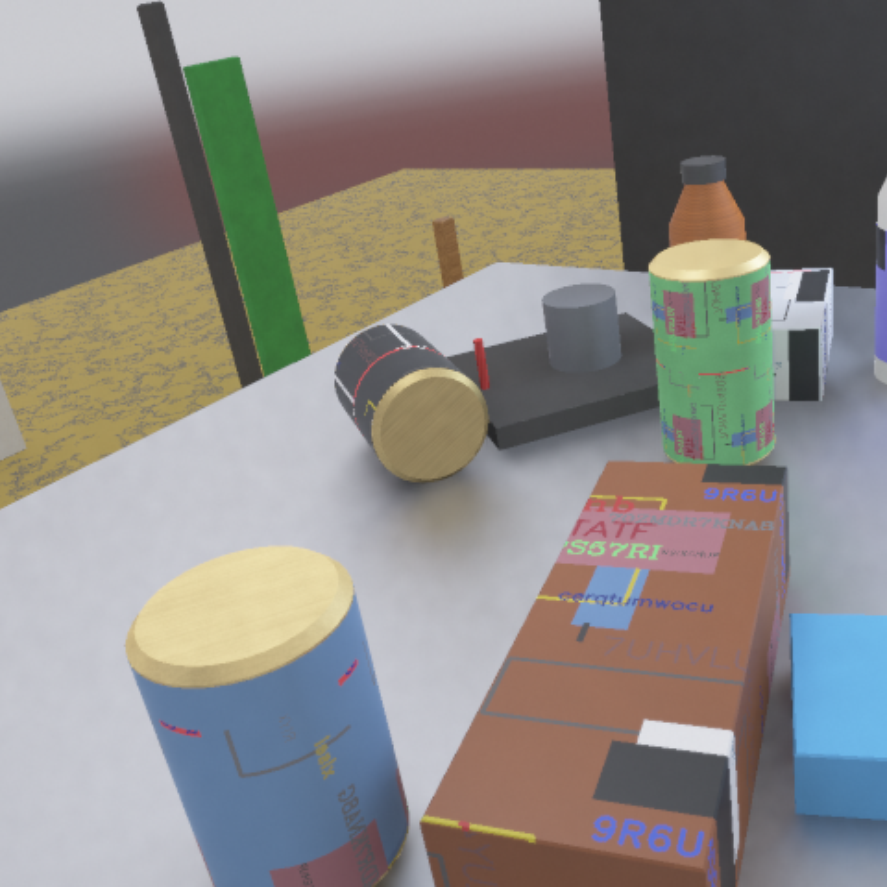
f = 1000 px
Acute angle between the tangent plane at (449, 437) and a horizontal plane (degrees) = 90
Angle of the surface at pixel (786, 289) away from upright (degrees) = 90
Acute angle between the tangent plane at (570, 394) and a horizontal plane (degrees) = 0
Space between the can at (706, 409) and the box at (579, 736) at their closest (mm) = 96
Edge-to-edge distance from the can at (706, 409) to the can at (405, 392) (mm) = 104
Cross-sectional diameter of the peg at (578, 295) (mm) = 52
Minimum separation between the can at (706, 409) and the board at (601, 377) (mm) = 44
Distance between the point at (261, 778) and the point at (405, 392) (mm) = 309
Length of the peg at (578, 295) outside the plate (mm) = 48
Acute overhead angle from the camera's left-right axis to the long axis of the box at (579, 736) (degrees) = 67
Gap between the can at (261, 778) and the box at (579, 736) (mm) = 32
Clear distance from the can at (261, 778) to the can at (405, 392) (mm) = 227
